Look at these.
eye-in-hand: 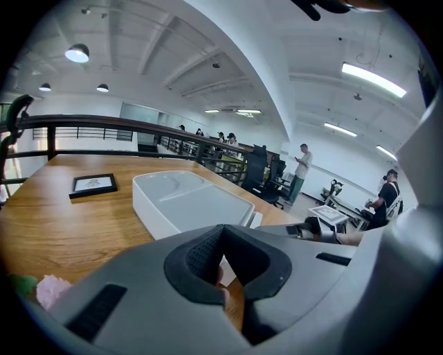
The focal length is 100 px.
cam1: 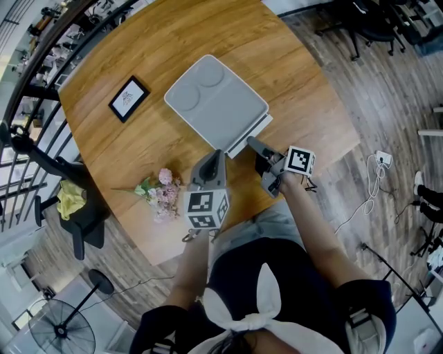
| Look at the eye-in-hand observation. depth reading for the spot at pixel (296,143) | 4.65 m |
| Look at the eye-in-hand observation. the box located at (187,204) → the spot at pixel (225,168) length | 2.86 m |
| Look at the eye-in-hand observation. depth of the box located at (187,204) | 0.20 m |
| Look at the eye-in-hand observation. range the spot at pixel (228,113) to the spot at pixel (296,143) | 4.43 m |
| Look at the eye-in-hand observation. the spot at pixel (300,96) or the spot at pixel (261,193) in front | The spot at pixel (261,193) |
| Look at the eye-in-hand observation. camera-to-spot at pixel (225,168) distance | 3.05 m |
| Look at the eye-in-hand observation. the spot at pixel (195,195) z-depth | 0.24 m |
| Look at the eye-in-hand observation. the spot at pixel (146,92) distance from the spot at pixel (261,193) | 6.87 m |
